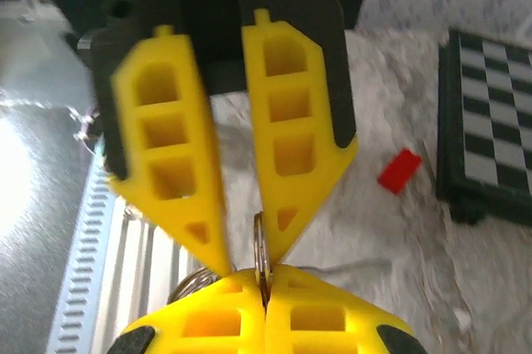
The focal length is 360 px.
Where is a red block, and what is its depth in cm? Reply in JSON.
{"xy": [399, 172], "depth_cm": 46.9}
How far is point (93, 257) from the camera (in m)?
0.389
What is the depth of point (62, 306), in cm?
35.6
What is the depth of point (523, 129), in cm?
50.9
